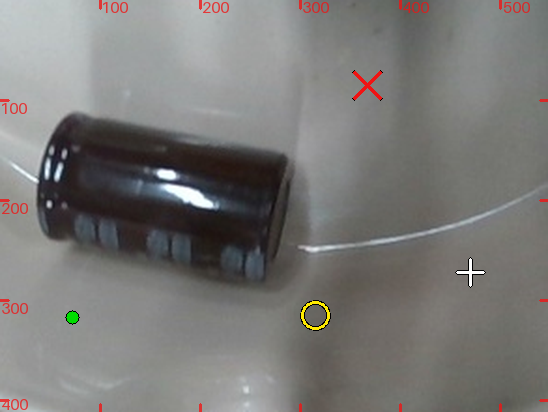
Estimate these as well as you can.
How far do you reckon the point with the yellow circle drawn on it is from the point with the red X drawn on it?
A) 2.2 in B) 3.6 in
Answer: A
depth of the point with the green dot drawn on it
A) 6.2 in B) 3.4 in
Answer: A
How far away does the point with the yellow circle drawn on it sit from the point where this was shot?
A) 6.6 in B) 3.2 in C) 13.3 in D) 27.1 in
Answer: A
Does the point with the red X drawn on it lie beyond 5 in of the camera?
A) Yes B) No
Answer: A
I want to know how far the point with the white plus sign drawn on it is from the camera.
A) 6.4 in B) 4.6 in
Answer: A
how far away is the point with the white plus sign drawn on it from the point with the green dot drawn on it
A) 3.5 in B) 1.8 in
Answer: A
